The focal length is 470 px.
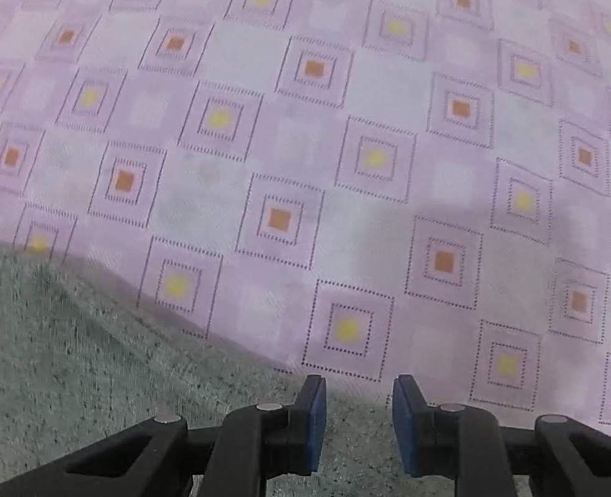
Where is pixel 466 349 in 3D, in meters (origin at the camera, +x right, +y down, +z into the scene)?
(0.074, 0.047, 0.203)

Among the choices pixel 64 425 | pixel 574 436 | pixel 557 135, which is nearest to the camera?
pixel 574 436

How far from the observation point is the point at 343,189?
8.73 inches

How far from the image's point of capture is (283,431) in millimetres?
98

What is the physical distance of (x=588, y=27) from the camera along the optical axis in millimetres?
257

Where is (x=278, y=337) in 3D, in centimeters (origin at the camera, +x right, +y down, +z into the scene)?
(-1.2, 3.9, 20.3)

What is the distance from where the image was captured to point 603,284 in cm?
21.4

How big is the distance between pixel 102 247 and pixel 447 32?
0.22m

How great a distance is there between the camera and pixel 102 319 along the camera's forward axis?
0.19 meters

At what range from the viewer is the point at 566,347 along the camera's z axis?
206 mm

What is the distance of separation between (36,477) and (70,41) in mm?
262

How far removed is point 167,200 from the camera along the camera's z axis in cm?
21.8

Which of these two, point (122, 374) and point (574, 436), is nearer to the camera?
point (574, 436)

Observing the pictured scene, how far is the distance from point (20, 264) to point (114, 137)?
0.263 ft

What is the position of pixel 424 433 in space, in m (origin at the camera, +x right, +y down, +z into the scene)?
(0.026, 0.042, 0.097)

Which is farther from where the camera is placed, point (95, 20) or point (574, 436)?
point (95, 20)

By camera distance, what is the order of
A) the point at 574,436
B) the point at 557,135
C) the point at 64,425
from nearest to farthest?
the point at 574,436 → the point at 64,425 → the point at 557,135

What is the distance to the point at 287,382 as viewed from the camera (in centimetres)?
19.0

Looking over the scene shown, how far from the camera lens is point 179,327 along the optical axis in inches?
7.86

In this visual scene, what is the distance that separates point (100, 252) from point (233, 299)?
7.1cm

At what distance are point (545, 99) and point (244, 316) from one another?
20.7cm

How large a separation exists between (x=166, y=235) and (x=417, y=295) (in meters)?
0.12
